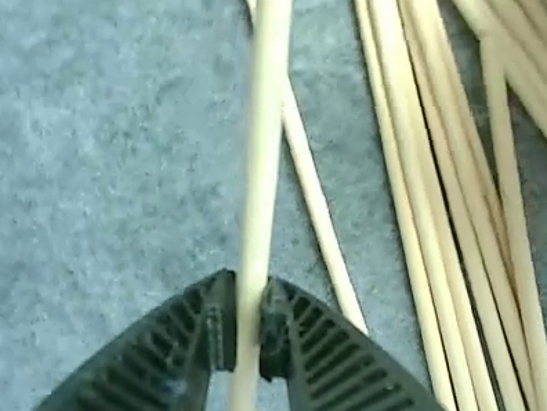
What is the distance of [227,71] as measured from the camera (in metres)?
0.196

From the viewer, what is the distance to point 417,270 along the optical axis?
0.635 feet

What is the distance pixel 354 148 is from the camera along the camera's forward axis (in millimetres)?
197

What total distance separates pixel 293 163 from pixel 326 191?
1.4cm

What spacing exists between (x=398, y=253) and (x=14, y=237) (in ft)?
0.395

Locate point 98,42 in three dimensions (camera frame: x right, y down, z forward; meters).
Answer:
(-0.055, -0.051, 0.195)

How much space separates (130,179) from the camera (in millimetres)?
197

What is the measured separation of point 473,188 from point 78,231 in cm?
12.4

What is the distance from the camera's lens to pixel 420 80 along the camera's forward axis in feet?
0.635

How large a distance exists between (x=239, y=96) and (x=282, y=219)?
41 millimetres

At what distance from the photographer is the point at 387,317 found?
0.651ft

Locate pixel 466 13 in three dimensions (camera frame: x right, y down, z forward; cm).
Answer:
(6.0, -6.0, 19.1)

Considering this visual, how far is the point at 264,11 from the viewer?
105 millimetres

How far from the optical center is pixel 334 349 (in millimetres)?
106

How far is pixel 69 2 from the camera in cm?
19.5

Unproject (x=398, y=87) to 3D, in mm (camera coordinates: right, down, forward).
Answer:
(39, -36, 190)

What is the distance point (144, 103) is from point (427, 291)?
0.106 metres

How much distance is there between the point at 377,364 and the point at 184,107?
12.0 cm
